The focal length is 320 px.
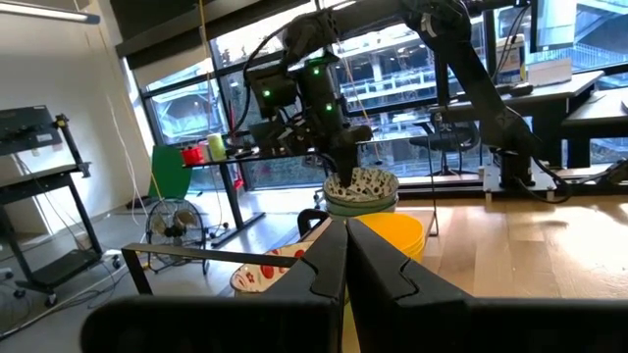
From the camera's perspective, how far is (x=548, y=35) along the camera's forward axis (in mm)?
1183

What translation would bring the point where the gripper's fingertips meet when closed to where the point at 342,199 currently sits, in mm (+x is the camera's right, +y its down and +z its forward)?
(29, 11, 367)

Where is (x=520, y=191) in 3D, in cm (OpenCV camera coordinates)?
(42.1, 2.5, 65.0)

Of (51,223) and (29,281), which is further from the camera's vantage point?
(51,223)

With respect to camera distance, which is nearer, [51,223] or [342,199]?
[342,199]

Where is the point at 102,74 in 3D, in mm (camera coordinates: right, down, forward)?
(-2577, -1269, 3774)

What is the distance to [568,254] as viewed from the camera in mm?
443

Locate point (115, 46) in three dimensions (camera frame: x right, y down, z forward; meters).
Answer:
(-2.488, -1.642, 3.874)

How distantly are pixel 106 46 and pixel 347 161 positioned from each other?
449.2 cm

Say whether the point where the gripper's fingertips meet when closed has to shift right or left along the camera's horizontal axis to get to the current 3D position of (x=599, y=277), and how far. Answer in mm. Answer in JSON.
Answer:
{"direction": "right", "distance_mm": 339}

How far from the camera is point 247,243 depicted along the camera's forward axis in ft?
9.103

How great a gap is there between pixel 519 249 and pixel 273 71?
469 mm

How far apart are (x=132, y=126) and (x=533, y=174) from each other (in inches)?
175.24

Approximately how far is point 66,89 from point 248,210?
2451 millimetres

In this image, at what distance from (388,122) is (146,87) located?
3.061 m

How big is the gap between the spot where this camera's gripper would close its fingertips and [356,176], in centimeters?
40.4

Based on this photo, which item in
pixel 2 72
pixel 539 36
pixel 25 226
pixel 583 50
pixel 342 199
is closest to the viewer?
pixel 342 199

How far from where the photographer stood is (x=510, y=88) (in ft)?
3.759

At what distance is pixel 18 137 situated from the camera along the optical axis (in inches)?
90.43

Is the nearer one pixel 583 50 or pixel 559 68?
pixel 559 68

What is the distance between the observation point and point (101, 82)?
3769 millimetres

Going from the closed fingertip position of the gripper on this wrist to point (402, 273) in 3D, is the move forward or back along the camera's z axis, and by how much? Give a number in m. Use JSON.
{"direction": "back", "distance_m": 0.043}

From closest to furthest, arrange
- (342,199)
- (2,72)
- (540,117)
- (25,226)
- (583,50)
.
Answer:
(342,199) → (540,117) → (583,50) → (2,72) → (25,226)

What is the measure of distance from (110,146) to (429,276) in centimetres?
462.1

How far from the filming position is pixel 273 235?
2836 millimetres

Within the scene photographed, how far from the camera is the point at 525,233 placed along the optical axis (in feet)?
1.692

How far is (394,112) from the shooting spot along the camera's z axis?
10.587ft
